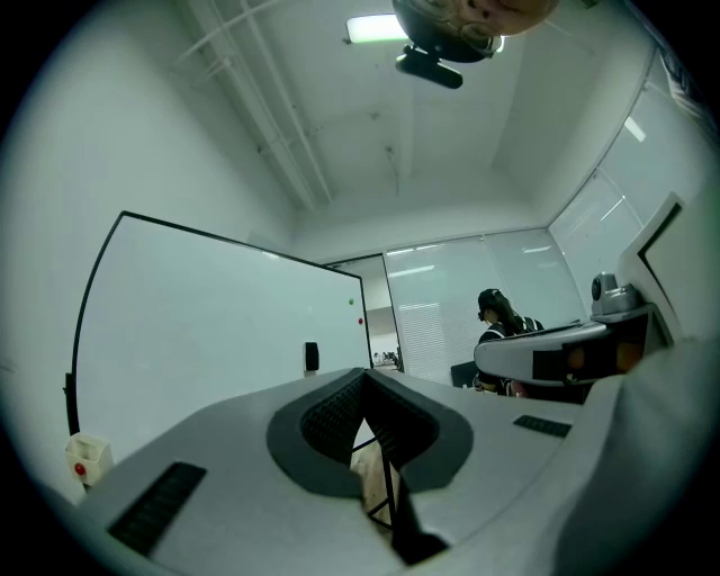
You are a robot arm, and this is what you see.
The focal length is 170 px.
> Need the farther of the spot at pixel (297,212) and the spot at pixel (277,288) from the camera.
Probably the spot at pixel (297,212).
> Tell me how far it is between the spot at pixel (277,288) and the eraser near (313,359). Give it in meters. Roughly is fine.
My estimate is 0.35 metres.
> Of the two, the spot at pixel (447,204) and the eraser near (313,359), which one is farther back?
The spot at pixel (447,204) is the farther one.
